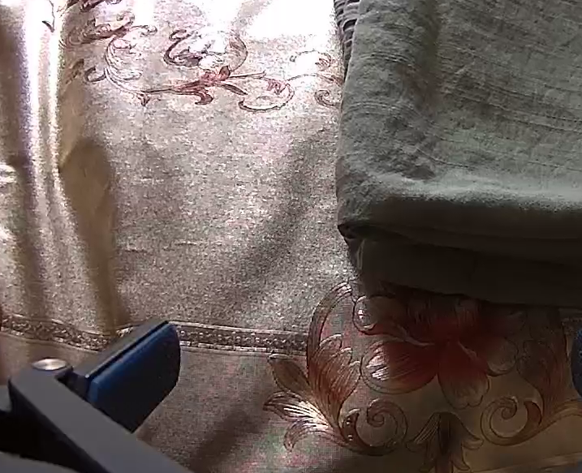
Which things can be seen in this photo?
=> A folded grey-green cloth item, a shiny fabric with a floral scroll pattern, and parts of a gripper with a blue pad are in view.
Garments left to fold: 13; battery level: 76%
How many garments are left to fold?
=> There are 13 garments left to fold.
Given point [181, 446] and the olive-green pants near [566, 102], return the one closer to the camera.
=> point [181, 446]
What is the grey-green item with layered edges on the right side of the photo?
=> A folded piece of fabric
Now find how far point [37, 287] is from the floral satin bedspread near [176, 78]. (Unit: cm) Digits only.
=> 10.7
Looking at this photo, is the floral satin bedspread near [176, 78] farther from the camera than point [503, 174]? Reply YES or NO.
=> YES
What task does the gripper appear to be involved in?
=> It seems to be folding or handling a piece of cloth or clothing.
